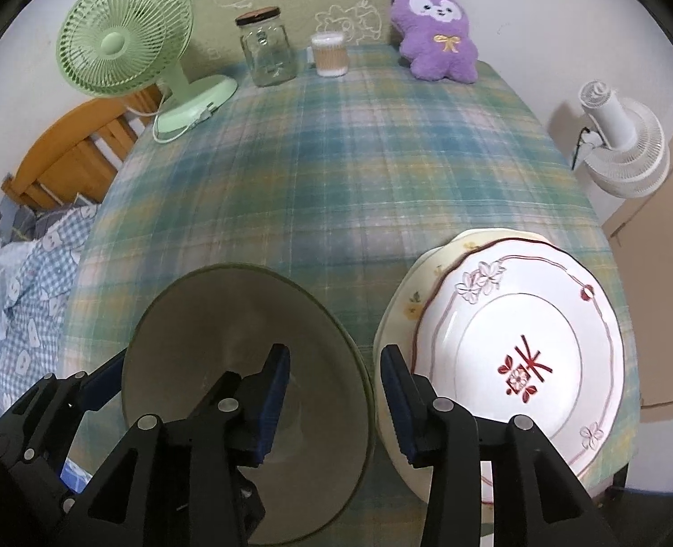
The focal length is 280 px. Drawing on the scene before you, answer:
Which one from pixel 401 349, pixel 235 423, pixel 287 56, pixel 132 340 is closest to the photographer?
pixel 235 423

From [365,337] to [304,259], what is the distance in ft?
0.275

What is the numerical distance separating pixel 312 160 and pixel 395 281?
163 millimetres

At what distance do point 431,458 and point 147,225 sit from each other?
355 millimetres

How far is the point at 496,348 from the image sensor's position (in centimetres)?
16.0

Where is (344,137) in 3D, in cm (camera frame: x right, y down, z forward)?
(1.0, -15.9, 29.6)

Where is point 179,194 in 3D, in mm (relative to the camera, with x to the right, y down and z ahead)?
(-192, -99, 292)

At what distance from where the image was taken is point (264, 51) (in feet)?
1.028

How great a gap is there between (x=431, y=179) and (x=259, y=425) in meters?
0.263

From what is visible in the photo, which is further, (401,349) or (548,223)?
(548,223)

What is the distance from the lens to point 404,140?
0.287 meters

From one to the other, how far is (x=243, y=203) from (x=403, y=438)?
26.0cm

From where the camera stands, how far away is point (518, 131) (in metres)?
0.289

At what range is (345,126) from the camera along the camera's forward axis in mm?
307

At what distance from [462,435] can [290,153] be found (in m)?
0.309

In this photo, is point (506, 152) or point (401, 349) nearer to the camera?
point (401, 349)

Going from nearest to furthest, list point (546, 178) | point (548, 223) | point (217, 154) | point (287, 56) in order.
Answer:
point (548, 223) < point (546, 178) < point (217, 154) < point (287, 56)

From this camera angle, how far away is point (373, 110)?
318 millimetres

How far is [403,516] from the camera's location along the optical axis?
14.2 cm

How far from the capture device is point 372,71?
1.225ft

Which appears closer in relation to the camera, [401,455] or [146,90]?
[401,455]

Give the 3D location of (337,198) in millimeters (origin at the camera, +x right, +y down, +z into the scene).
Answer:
(1, -71, 258)

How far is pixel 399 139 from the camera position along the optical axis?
28.8 centimetres
